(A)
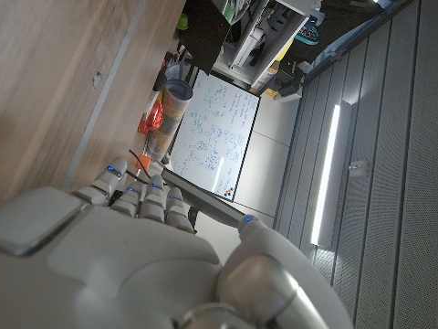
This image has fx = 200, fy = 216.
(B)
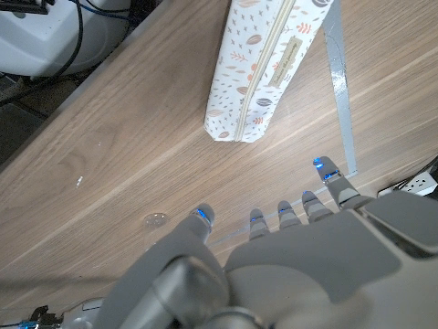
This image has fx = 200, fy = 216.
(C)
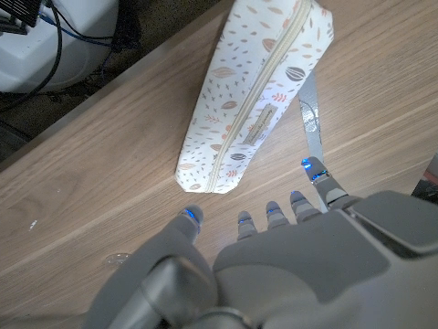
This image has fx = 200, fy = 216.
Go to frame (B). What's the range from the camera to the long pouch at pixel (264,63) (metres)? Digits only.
0.21
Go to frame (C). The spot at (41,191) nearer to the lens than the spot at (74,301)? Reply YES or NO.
YES
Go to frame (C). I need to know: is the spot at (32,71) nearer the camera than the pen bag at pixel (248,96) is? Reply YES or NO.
NO
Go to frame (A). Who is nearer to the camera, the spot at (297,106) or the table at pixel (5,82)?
table at pixel (5,82)
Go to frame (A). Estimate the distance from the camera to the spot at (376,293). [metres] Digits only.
1.35
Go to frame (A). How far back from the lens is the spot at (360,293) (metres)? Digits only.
1.42
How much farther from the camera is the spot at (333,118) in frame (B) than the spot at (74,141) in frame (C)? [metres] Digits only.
0.10
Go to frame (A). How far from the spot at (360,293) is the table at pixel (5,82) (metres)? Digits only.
1.86
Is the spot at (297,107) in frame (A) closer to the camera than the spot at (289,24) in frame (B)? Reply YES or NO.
NO
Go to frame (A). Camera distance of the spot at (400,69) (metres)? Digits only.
1.73
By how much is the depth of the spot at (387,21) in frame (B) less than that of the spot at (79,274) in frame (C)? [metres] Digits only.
0.21
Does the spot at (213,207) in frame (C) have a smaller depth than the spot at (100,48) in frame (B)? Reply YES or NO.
YES
